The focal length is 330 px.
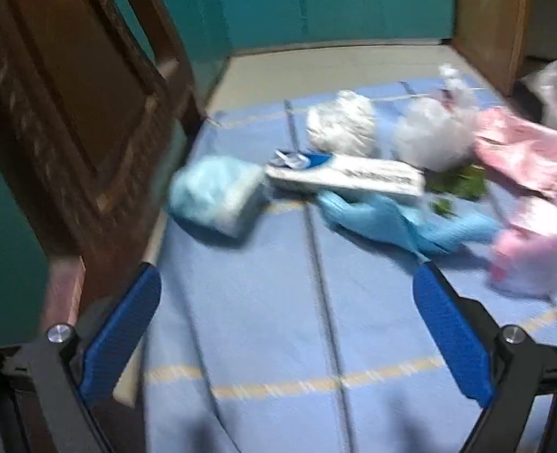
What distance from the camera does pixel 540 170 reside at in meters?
0.217

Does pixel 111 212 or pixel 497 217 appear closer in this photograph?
pixel 111 212

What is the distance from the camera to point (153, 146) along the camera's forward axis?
0.249 meters

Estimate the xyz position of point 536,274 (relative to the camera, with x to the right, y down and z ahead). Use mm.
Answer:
(174, 41, 175)

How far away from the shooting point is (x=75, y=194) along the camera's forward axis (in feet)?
0.507

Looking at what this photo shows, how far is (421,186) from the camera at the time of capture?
0.252 metres

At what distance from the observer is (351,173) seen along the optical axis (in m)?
0.275

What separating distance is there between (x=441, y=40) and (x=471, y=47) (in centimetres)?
28.2

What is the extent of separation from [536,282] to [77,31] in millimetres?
363

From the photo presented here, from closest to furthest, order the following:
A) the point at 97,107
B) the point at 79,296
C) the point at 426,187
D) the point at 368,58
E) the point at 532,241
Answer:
the point at 79,296 < the point at 532,241 < the point at 97,107 < the point at 426,187 < the point at 368,58

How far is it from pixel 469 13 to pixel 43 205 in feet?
5.989

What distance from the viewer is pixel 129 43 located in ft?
0.755

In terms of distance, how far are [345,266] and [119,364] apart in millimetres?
191

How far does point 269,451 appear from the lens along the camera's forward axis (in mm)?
165

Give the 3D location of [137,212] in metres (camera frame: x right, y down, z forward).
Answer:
(-0.095, -0.007, 0.211)

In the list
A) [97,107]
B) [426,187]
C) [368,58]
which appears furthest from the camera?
[368,58]

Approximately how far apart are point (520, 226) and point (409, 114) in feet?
0.436

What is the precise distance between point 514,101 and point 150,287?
1516mm

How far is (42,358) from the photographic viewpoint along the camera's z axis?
59 mm

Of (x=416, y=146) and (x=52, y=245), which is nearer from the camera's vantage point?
(x=52, y=245)

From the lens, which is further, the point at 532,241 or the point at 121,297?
the point at 532,241

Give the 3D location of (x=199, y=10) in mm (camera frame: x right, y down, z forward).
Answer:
(-336, -878, 1135)

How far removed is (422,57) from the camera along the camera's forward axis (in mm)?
1415
